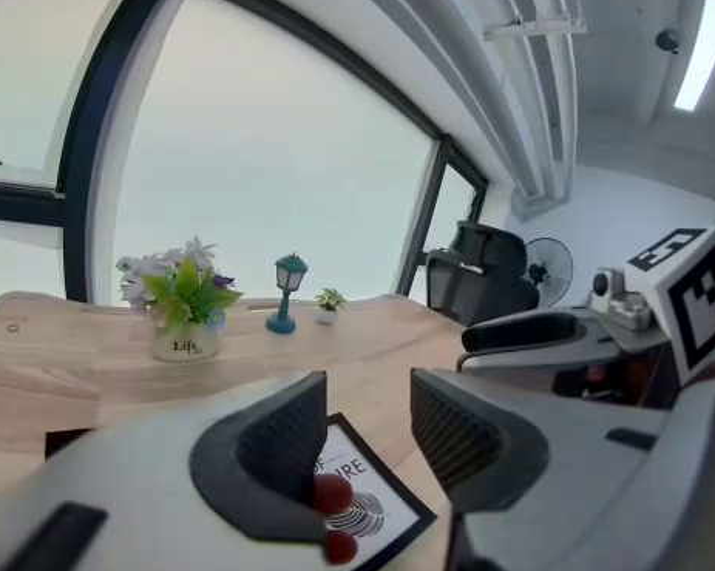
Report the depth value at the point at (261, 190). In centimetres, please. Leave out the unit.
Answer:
81.3
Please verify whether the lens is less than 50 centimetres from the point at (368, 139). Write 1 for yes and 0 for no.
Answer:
0
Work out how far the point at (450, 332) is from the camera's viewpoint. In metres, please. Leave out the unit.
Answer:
0.799
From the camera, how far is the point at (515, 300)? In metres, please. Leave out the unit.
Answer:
0.735
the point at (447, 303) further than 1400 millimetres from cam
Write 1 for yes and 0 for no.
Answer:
0
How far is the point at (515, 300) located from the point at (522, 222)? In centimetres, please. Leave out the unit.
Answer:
232.5
